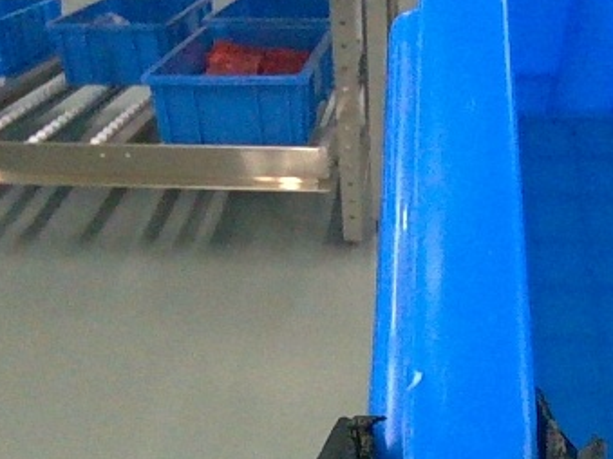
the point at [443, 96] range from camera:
11 cm
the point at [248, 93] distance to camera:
146 cm
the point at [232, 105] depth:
148 cm
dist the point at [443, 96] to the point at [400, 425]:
5 cm
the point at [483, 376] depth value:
9 cm
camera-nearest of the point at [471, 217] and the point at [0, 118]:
The point at [471, 217]
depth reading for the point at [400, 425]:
9 cm
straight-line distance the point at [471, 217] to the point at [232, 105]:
141 cm
